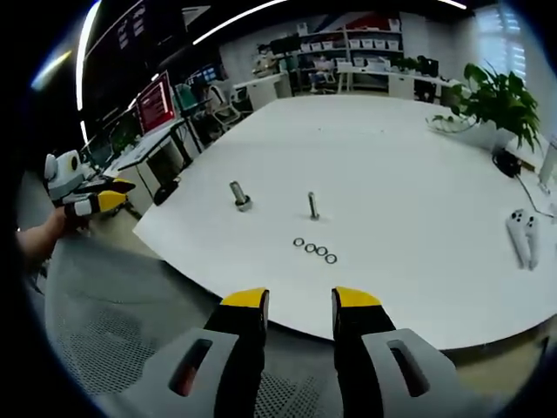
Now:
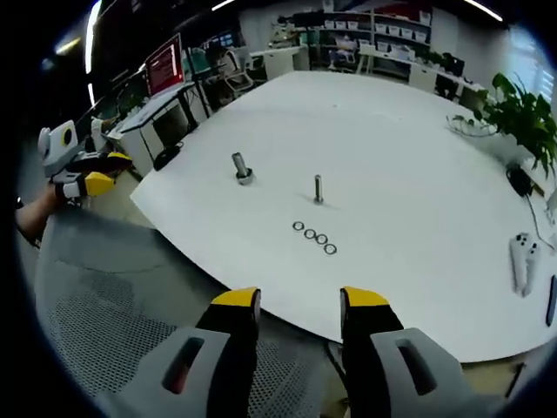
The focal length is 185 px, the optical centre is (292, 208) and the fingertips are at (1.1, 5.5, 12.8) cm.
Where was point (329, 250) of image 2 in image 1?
[330, 260]
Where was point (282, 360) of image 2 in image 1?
[295, 372]
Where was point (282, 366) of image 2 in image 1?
[293, 380]
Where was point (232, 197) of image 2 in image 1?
[233, 223]
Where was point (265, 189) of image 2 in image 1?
[263, 213]
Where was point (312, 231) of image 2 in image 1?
[312, 245]
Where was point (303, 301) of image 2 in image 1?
[310, 310]
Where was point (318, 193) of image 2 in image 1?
[314, 210]
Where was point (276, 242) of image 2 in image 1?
[279, 259]
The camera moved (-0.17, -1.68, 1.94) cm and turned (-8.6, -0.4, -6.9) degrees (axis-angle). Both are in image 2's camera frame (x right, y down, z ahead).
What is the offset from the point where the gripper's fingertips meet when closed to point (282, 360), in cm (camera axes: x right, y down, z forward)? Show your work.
In image 1: (295, 372)
Lens distortion: noticeable, but triangulation still works here
Corrected for the turn = (295, 372) rotated by (8.6, 0.4, 6.9) degrees = (280, 327)
Shift in y = 327 - 360 = -33 px
Pixels from centre = 327 - 208 = 119 px
Depth = (focal length × move down - pixels from centre × move ahead) / shift = (185 × (-1.68) - 119 × 1.94) / (-33) = (-310.8 - 230.86) / (-33) = -541.66 / (-33) = 16.4 cm
Right of the camera ≈ -1.2 cm
Down from the camera ≈ 18.2 cm
From the fingertips = (right, down, depth) - fingertips = (-1.2, 18.2, 16.4) - (1.1, 5.5, 12.8) = (-2.3, 12.7, 3.6) cm
Between the fingers? no
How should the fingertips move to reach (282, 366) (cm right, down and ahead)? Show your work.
In image 1: (293, 380)
Lens distortion: too large to triangulate
Depth ≈ 16.6 cm
Right of the camera ≈ -1.3 cm
Down from the camera ≈ 19.6 cm
From the fingertips = (right, down, depth) - fingertips = (-1.3, 19.6, 16.6) - (1.1, 5.5, 12.8) = (-2.4, 14.1, 3.8) cm
Between the fingers? no
